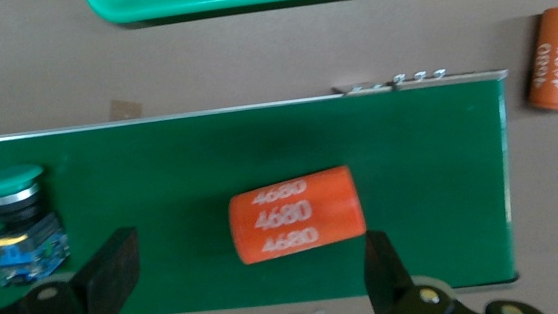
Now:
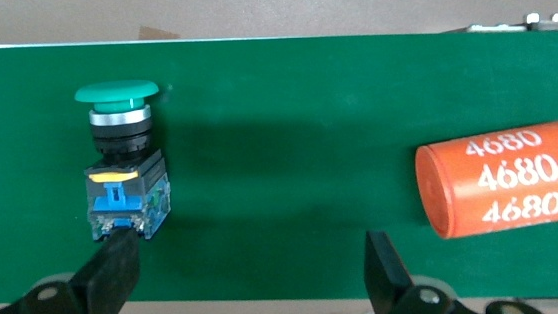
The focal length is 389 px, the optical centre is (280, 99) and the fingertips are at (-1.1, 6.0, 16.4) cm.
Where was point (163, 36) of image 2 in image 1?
[129, 107]
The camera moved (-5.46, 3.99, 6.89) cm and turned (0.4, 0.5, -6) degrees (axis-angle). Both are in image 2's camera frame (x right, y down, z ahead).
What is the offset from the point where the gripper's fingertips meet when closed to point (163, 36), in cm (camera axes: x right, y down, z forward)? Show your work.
Match in image 1: (129, 107)
Lens distortion: small
With the camera's turn undone = (129, 107) rotated by (-0.4, -0.5, 6) degrees = (125, 94)
Parallax in y = 94 − 36 = 58 px
Pixels from centre = 94 − 99 = -5 px
Depth = (focal length × move down − pixels from centre × move ahead) ÷ parallax = (389 × 3.99 − (-5) × 6.89) ÷ 58 = (1552.11 − (-34.45)) ÷ 58 = 1586.56 ÷ 58 = 27.4 cm
Right of the camera = (x − centre x) × depth ÷ focal length = (163 − 280) × 27.4 ÷ 389 = -8.2 cm
Down from the camera = (y − centre y) × depth ÷ focal length = (36 − 99) × 27.4 ÷ 389 = -4.4 cm
From the fingertips = (right, down, depth) − fingertips = (-8.2, -4.4, 27.4) − (-1.1, 6.0, 16.4) = (-7.1, -10.4, 11.0) cm
Would closing now pinch that exact spot? no
